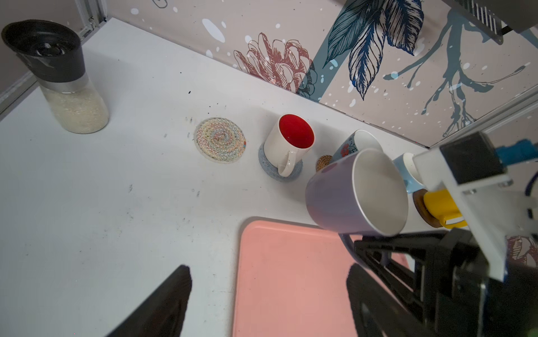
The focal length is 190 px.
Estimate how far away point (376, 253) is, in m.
0.208
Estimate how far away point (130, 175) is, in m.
0.299
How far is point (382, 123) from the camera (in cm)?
71.8
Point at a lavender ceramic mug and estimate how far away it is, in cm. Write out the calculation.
Location: (340, 198)
Opposite edges: (326, 229), (397, 169)
Apparent size = √((397 - 326)² + (229 - 169)²) = 93 px
Physical size ≈ 10.6 cm
Distance from the camera = focal length · physical size / apparent size = 190 · 10.6 / 93 = 21.7 cm
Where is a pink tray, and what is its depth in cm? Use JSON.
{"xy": [296, 261], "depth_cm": 33.3}
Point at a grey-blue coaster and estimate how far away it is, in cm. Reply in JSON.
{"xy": [271, 171], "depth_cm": 40.3}
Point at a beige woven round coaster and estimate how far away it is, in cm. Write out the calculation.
Location: (221, 142)
Opposite edges: (198, 125), (241, 154)
Apparent size = √((241 - 198)² + (154 - 125)²) = 52 px
Physical size ≈ 10.3 cm
Distance from the camera = focal length · physical size / apparent size = 190 · 10.3 / 52 = 37.6 cm
